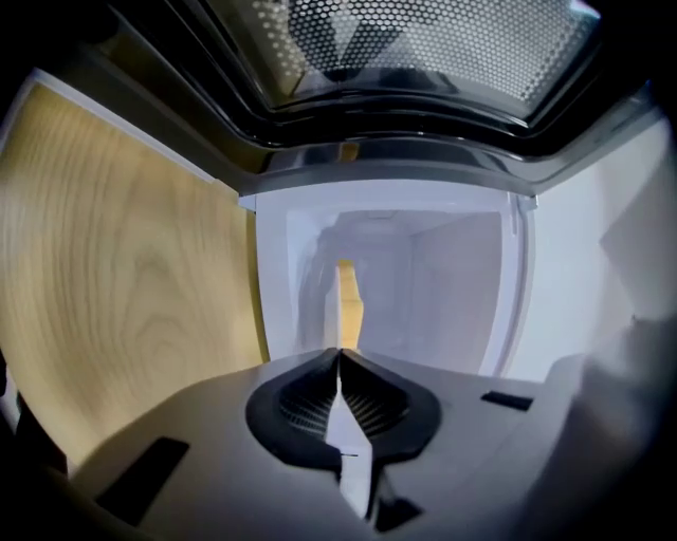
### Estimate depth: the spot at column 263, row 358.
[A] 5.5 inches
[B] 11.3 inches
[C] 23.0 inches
[A]

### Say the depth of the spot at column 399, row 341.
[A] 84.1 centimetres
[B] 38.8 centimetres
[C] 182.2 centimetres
[B]

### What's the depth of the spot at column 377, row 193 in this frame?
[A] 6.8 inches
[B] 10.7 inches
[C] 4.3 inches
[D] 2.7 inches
[C]

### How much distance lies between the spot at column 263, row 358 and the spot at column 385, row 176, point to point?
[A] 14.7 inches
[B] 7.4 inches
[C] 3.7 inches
[B]

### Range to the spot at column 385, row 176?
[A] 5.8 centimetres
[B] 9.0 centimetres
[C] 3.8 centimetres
[B]

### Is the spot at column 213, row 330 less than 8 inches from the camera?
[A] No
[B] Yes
[B]

